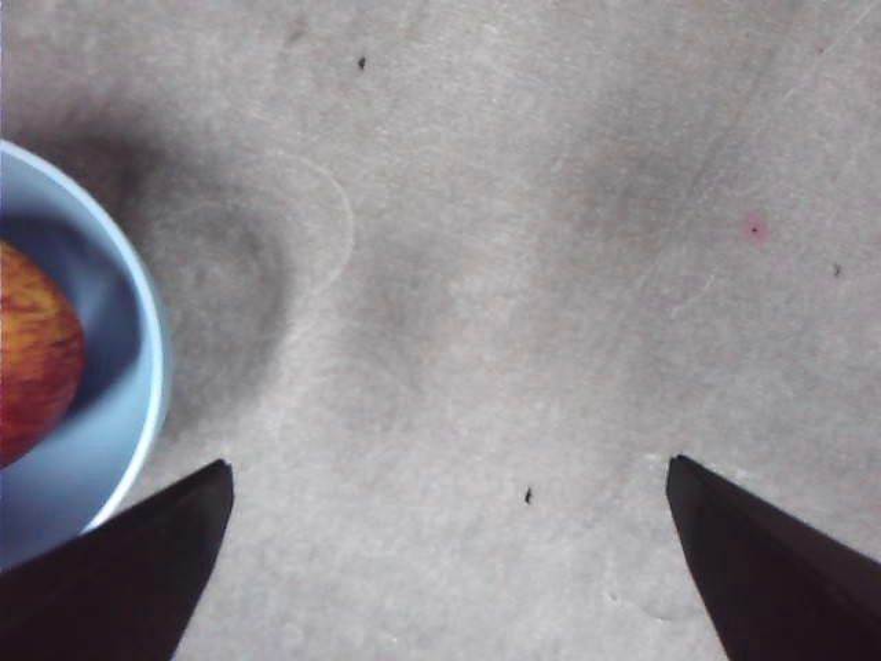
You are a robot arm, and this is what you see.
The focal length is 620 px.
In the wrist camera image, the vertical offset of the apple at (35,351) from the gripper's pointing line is 0.9 centimeters up.
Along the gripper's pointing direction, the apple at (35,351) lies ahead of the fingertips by 4.3 centimeters.
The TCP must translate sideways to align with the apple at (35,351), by 10.8 centimeters left.
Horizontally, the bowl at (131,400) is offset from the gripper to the left.
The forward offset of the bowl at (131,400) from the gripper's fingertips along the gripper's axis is 7.1 centimeters.
